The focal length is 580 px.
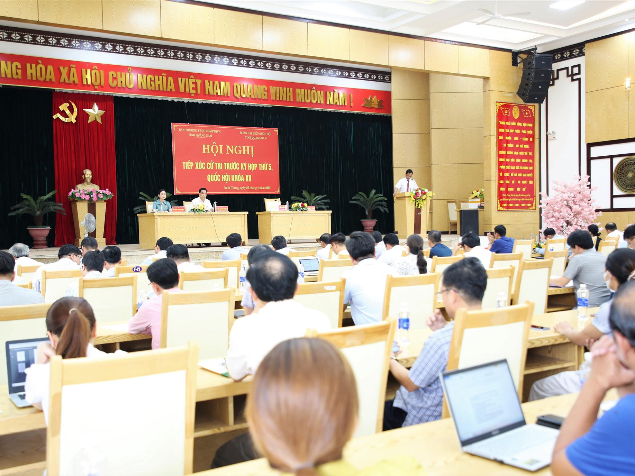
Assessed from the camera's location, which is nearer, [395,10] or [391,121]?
[395,10]

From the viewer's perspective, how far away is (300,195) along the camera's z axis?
1383cm

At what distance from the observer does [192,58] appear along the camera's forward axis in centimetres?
1148

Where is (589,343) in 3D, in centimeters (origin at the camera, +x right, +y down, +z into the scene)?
(116, 45, 247)

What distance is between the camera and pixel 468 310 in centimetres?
213

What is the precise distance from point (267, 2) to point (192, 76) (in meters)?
2.62

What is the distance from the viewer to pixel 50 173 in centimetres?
1098

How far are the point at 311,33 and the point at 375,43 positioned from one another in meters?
1.33

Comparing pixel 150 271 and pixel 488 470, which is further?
pixel 150 271

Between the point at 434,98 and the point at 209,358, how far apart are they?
38.6 ft

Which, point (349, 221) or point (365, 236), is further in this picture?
point (349, 221)

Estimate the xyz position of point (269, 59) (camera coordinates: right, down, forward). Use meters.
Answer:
(-1.04, -3.82, 12.32)

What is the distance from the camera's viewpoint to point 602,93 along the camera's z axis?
1170 cm

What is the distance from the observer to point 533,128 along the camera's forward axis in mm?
12579

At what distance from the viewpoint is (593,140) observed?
11835 millimetres

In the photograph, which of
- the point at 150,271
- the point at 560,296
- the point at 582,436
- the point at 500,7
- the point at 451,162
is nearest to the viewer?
the point at 582,436

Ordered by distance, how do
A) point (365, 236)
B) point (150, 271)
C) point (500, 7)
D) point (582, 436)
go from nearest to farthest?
point (582, 436) → point (150, 271) → point (365, 236) → point (500, 7)

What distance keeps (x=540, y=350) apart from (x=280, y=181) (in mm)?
10757

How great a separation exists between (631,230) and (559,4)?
249 inches

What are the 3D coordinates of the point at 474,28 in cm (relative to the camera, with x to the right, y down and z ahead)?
(315, -421, 1157)

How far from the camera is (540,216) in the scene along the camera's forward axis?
12.8 m

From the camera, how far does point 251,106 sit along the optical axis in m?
13.0

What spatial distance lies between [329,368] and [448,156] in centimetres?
1325
